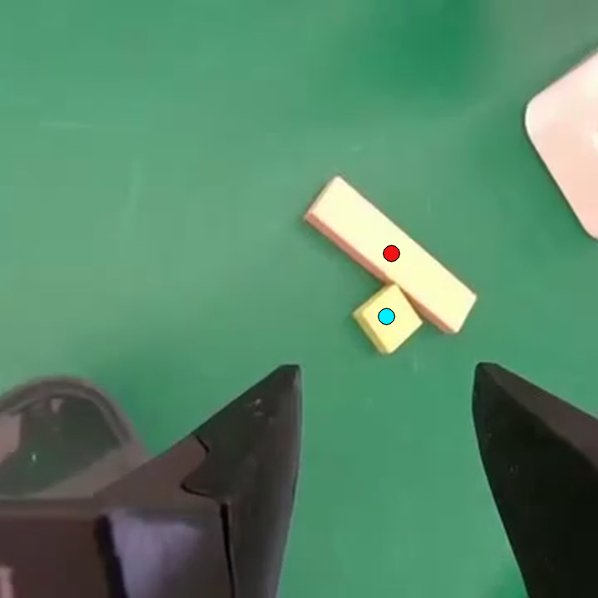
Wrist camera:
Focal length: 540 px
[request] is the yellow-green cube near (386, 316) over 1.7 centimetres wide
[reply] Yes
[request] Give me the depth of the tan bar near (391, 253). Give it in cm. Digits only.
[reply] 33
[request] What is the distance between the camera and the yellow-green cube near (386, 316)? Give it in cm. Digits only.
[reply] 32
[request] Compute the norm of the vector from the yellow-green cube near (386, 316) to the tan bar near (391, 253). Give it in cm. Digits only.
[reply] 4
